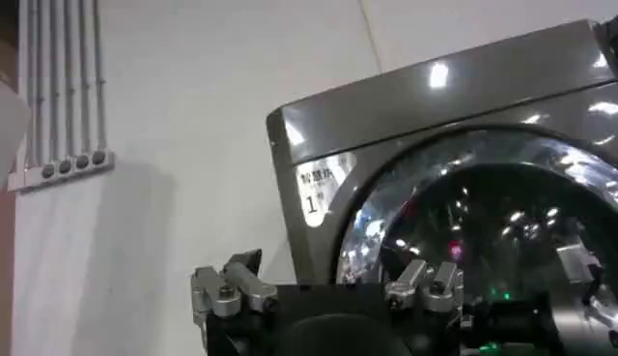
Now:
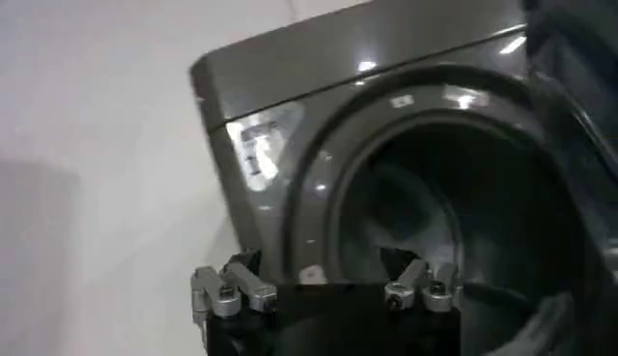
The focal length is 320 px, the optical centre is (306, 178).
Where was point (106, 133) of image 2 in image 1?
[201, 143]
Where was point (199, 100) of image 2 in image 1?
[271, 143]
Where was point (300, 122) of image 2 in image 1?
[352, 170]
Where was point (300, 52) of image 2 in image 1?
[359, 107]
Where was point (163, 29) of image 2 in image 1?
[253, 52]
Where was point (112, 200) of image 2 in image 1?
[201, 201]
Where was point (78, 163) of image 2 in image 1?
[178, 167]
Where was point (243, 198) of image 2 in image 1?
[301, 231]
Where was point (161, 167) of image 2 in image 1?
[242, 176]
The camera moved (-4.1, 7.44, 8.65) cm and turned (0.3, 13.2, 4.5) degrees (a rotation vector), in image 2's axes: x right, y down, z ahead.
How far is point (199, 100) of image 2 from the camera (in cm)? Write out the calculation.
In image 1: (271, 143)
Lens distortion: small
With the camera's turn undone = (271, 143) rotated by (-0.3, -13.2, -4.5) degrees = (190, 149)
Disparity in y = 149 - 100 = 49 px
Pixels from centre = 149 - 178 = -29 px
Depth = (focal length * move down - pixels from centre * move ahead) / disparity = (320 * 7.44 - (-29) * 8.65) / 49 = (2380.8 - (-250.85)) / 49 = 2631.65 / 49 = 53.7 cm
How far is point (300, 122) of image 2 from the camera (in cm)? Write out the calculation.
In image 1: (352, 170)
Lens distortion: small
With the camera's turn undone = (352, 170) rotated by (-0.3, -13.2, -4.5) degrees = (277, 171)
Disparity in y = 171 - 122 = 49 px
Pixels from centre = 171 - 178 = -7 px
Depth = (focal length * move down - pixels from centre * move ahead) / disparity = (320 * 7.44 - (-7) * 8.65) / 49 = (2380.8 - (-60.55)) / 49 = 2441.35 / 49 = 49.8 cm
